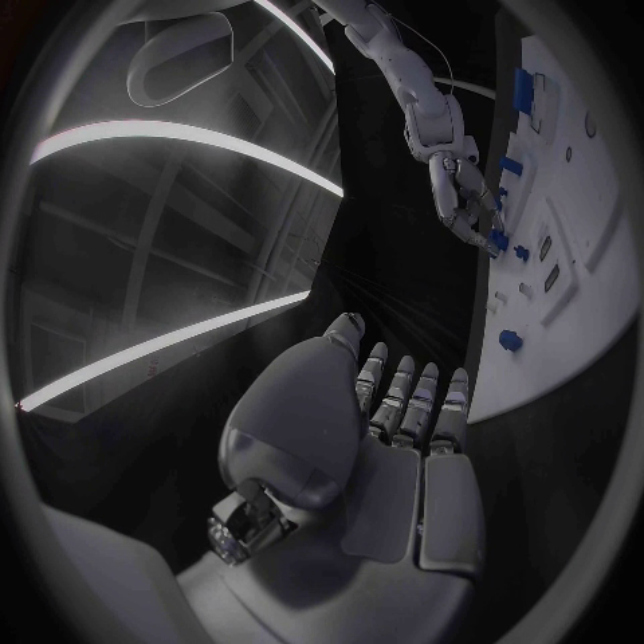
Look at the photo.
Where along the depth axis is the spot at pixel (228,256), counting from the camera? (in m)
2.076 m
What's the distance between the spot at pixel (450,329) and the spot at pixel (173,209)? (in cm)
252.2 cm
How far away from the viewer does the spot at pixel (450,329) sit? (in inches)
38.4 in
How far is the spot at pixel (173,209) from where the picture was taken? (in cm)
135.8 cm
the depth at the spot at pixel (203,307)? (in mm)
2009 mm
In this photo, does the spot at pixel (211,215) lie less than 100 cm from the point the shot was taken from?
no
